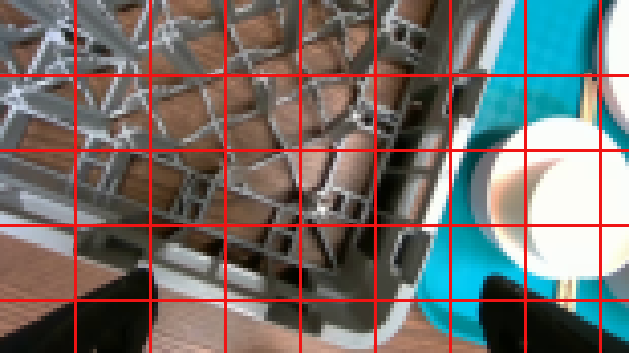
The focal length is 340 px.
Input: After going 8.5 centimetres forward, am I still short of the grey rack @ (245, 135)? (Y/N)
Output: Y.
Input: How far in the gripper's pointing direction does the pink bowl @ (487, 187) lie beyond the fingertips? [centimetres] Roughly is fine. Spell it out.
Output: Fourteen centimetres.
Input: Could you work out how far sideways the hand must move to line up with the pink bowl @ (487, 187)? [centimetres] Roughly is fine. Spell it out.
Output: Right twelve centimetres.
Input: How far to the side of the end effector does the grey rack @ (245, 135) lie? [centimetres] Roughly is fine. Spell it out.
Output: Left six centimetres.
